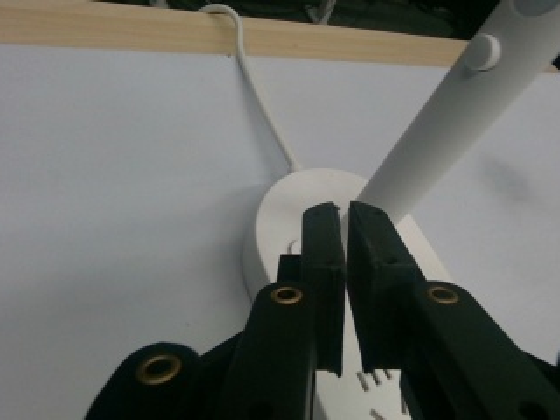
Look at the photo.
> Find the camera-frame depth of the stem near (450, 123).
That's 11.8 cm.
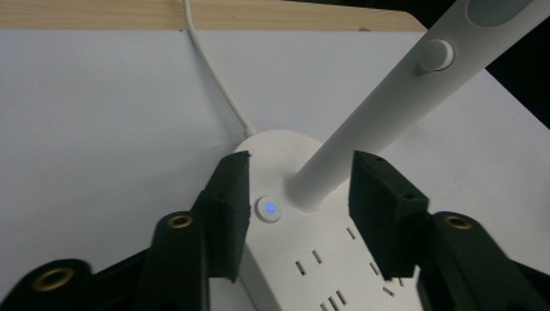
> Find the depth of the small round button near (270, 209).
That's 16.0 cm.
